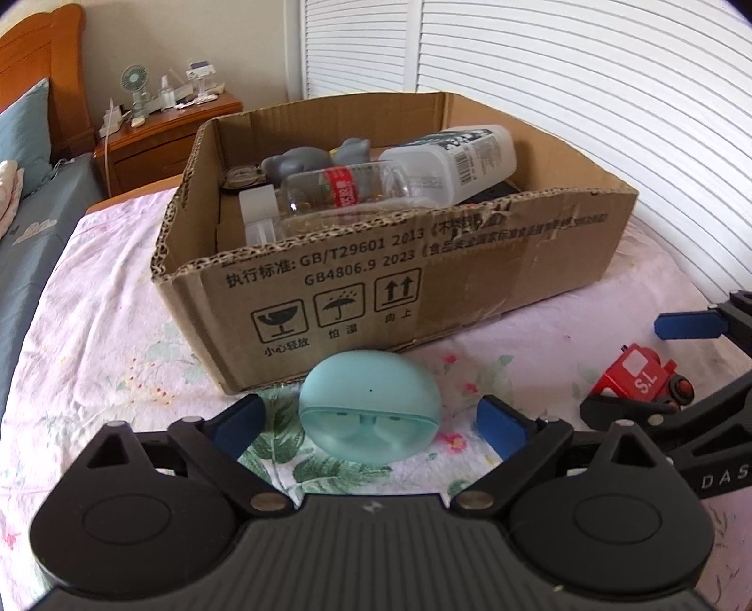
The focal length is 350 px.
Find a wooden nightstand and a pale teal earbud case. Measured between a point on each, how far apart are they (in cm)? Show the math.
Wooden nightstand: pixel (147, 153), depth ≈ 78.5 cm
Pale teal earbud case: pixel (369, 406), depth ≈ 12.9 cm
Gap in the image plane ≈ 82.6 cm
Depth gap = 78.5 - 12.9 = 65.6 cm
Distance = √(gap in the image plane² + depth gap²) = √(82.6² + 65.6²) = 105.5 cm
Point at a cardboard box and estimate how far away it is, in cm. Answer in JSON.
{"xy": [400, 281], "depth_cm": 13.9}
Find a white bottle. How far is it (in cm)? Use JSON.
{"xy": [452, 164], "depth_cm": 18.9}
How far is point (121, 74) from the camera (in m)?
0.78
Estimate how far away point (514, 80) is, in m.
0.45
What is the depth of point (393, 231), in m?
0.12
